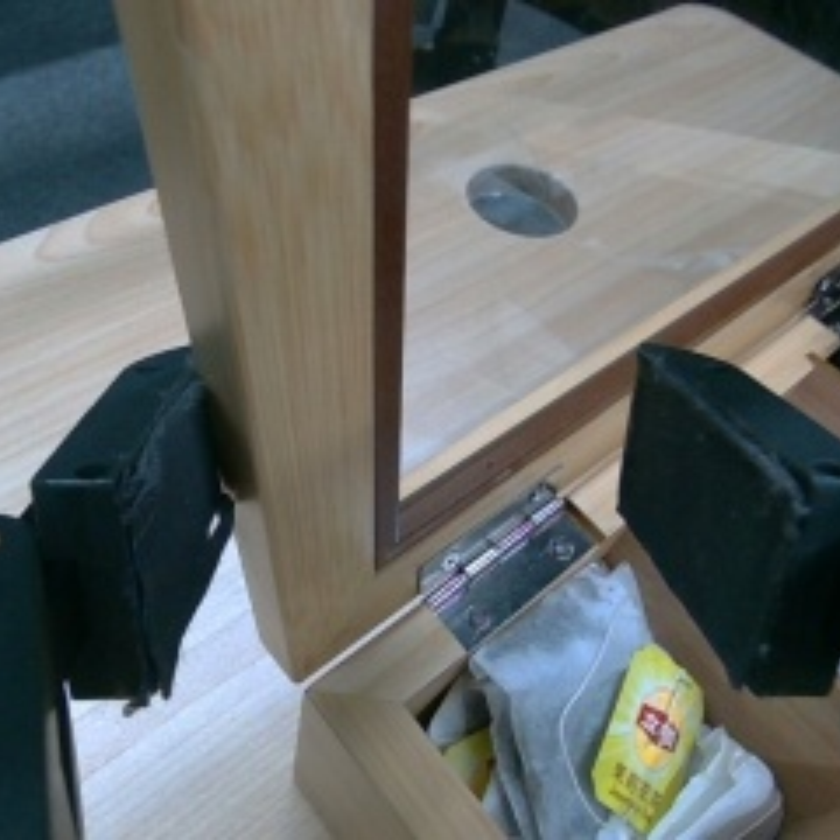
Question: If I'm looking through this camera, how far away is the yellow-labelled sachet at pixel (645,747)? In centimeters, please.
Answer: Approx. 14.9cm

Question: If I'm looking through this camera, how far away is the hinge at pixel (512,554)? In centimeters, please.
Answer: Approx. 14.9cm

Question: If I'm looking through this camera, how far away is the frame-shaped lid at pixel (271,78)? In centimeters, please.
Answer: Approx. 6.4cm

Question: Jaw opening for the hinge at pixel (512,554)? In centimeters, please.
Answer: Approx. 1.7cm

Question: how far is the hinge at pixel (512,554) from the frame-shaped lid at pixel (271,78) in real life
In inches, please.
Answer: Approx. 4.2in

